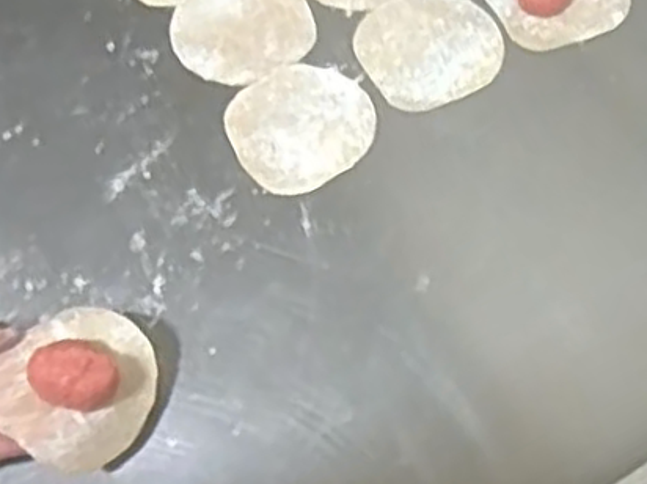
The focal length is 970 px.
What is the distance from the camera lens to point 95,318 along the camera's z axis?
51.3cm

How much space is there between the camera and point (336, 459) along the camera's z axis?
20.19 inches

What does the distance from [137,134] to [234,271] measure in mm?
106

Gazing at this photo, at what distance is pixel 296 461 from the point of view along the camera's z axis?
1.688ft

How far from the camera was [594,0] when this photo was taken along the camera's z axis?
1.939ft

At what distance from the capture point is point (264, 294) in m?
0.543

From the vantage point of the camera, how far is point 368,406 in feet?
1.704

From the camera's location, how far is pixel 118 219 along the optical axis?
1.865 feet

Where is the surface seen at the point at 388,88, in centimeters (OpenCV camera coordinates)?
(3.9, -9.2, 58.4)

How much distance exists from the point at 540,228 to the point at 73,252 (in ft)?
0.874

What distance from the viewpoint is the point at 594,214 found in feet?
1.812

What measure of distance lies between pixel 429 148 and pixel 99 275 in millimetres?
202

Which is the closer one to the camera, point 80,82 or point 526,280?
point 526,280

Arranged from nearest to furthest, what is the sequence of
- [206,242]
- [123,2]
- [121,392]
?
[121,392], [206,242], [123,2]

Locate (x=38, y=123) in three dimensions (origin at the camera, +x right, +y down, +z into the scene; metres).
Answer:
(-0.168, -0.070, 0.594)

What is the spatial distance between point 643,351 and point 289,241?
20.7cm

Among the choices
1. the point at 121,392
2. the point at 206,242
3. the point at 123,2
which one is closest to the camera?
the point at 121,392

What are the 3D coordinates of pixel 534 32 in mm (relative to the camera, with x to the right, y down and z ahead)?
(130, -129, 589)

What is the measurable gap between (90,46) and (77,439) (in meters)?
0.248

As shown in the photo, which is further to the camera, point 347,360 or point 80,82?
point 80,82

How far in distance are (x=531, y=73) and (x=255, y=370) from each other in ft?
0.795

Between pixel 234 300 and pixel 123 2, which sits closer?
pixel 234 300

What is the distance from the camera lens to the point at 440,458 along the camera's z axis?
505mm
